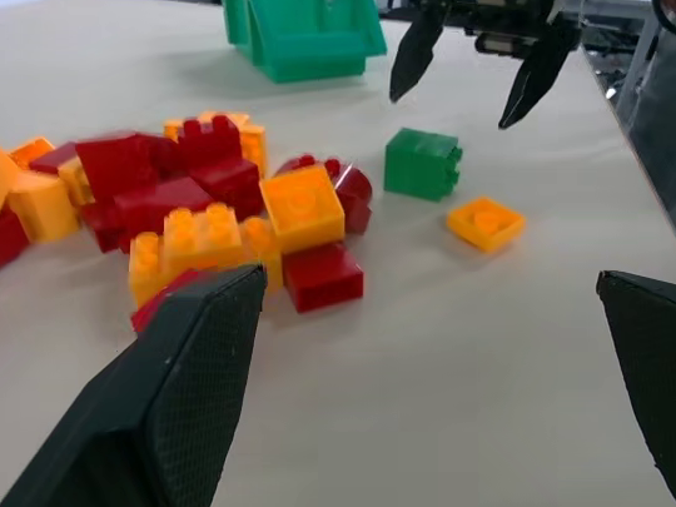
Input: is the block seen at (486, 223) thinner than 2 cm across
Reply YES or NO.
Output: NO
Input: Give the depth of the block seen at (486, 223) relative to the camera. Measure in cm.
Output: 26.4 cm
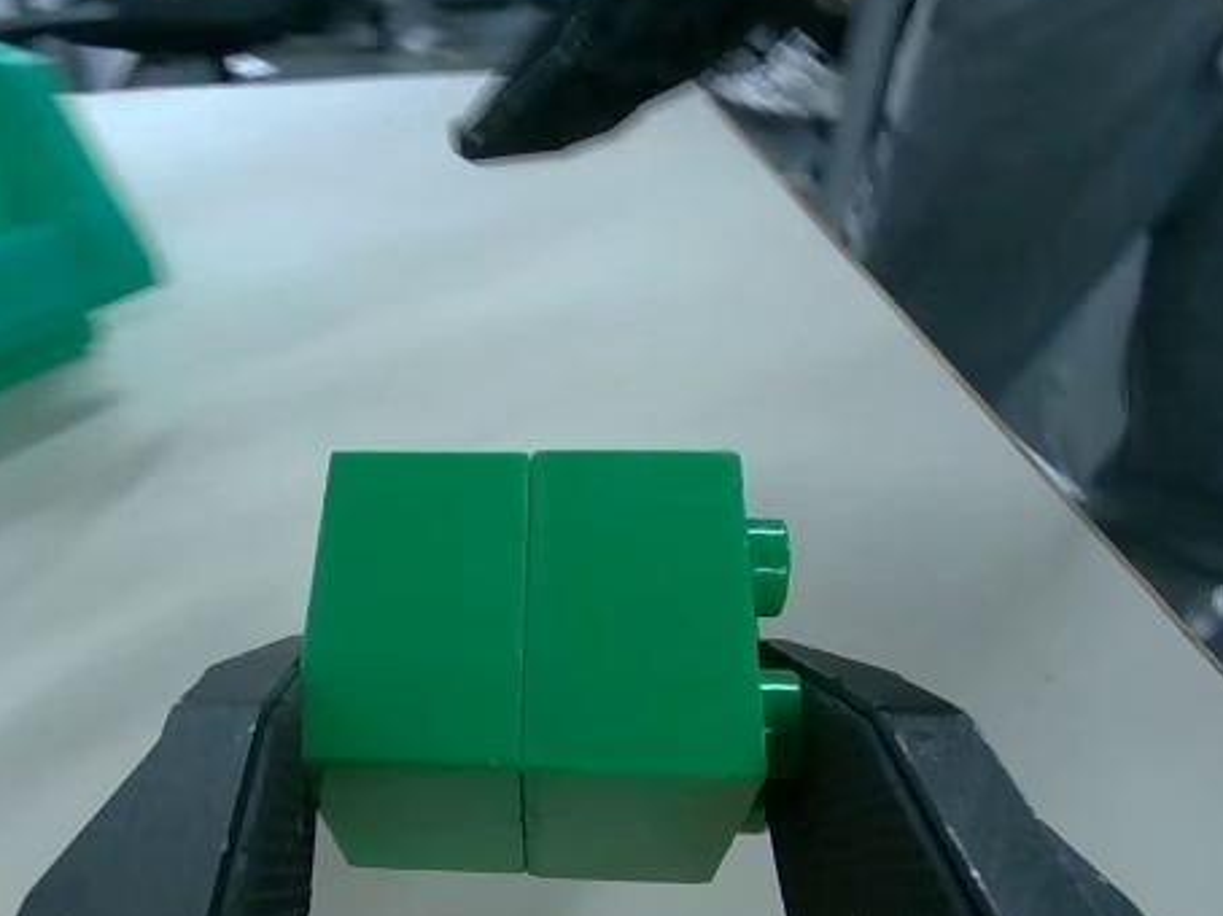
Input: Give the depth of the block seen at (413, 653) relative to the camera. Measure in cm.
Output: 9.2 cm
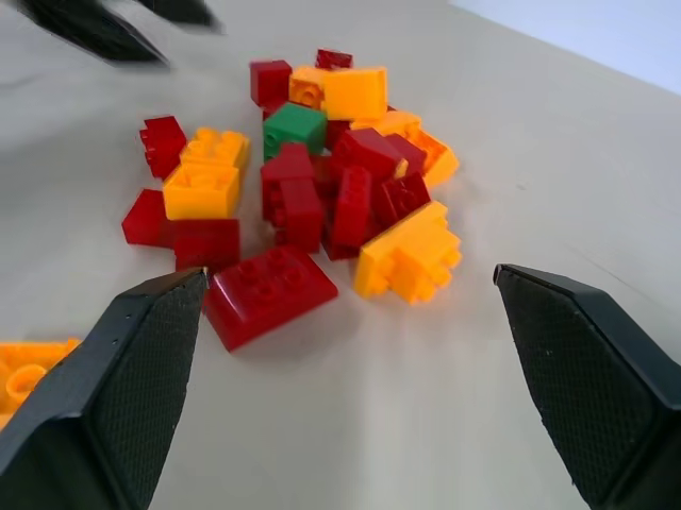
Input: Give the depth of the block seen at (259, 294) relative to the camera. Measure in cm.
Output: 18.6 cm
